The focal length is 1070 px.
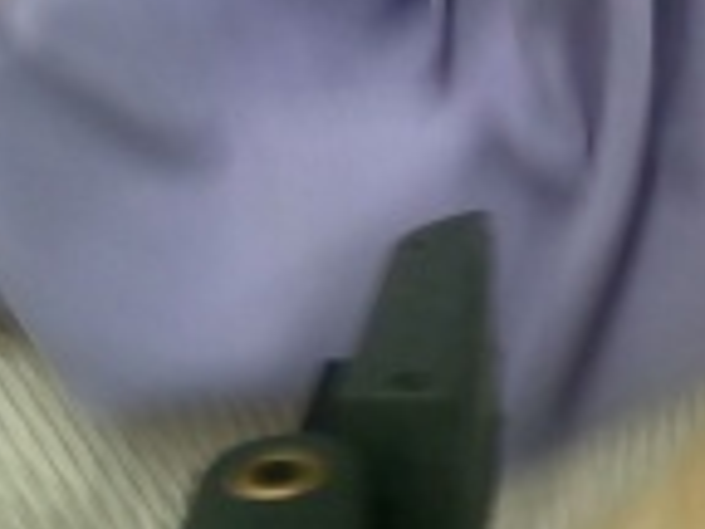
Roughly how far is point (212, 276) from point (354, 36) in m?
0.033

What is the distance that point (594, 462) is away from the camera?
0.164 meters

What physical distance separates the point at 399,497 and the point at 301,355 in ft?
0.131

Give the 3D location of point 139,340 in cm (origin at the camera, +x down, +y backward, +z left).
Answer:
(0.7, -10.9, 2.0)

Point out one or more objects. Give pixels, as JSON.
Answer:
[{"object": "purple shirt", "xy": [472, 36]}]

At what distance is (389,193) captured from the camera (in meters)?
0.113

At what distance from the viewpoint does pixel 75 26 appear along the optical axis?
0.362ft

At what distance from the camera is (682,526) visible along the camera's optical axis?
162mm

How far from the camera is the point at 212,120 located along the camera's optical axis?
4.44 inches

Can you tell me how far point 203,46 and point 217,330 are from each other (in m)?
0.030

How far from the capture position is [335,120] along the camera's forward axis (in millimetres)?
116

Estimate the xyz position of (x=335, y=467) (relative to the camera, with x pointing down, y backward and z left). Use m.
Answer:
(0.013, -0.068, 0.001)

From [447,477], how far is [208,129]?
0.055 m

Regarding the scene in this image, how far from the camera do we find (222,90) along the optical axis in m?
0.114

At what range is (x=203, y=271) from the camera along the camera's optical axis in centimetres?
11.0
